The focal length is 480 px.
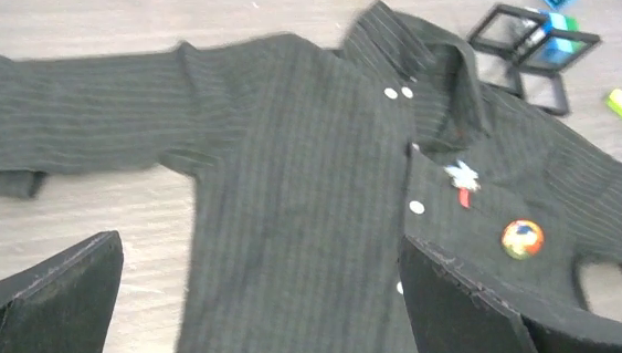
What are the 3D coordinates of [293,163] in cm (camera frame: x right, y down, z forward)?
(-2.1, -1.4, 53.0)

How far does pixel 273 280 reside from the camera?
46.5 centimetres

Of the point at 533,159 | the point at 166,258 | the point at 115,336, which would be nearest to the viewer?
the point at 115,336

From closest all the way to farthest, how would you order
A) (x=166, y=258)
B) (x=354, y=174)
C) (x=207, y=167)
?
(x=166, y=258) < (x=207, y=167) < (x=354, y=174)

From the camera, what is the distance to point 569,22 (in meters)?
0.70

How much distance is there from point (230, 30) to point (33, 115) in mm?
248

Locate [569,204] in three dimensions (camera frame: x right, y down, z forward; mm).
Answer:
(315, 34, 611)

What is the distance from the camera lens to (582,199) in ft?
2.03

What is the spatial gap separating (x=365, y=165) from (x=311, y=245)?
0.390 feet

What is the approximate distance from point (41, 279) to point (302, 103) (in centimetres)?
48.4

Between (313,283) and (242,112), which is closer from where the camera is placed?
(313,283)

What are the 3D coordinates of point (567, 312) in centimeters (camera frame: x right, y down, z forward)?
(4.5, 2.4, 8.8)

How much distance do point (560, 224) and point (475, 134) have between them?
0.14m

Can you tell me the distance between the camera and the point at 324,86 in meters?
0.58

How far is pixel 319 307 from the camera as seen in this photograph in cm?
46.9

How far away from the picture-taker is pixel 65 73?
19.72 inches

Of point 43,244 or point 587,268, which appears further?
point 587,268

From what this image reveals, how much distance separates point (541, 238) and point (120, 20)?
54.6cm

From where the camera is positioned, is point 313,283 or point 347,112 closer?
point 313,283

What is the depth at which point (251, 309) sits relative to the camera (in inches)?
17.46

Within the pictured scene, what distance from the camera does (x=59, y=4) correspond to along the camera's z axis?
0.54 metres

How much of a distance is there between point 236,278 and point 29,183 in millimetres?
225

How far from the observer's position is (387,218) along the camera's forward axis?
0.52 meters
